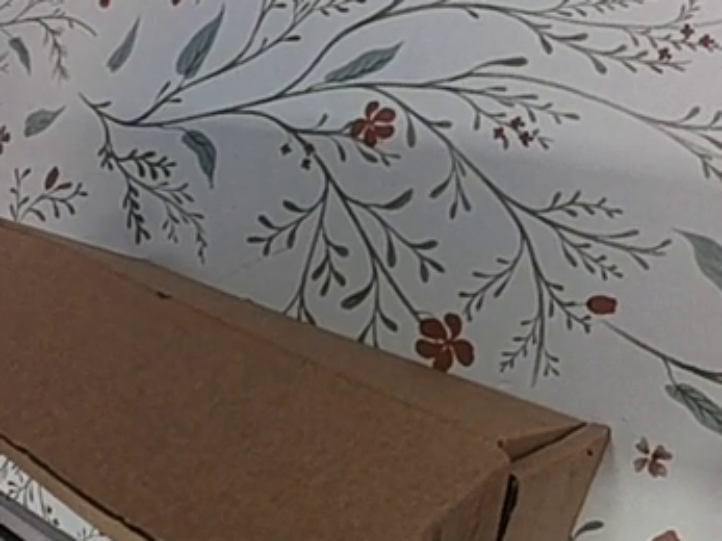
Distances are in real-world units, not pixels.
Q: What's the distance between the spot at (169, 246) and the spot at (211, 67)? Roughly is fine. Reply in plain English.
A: That's roughly 7 centimetres.
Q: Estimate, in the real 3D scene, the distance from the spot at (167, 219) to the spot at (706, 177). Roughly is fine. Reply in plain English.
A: Around 19 centimetres, point to point.
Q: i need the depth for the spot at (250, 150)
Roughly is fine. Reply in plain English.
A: That's 25 centimetres.
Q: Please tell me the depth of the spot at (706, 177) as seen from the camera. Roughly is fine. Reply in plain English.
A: It's 18 centimetres away.
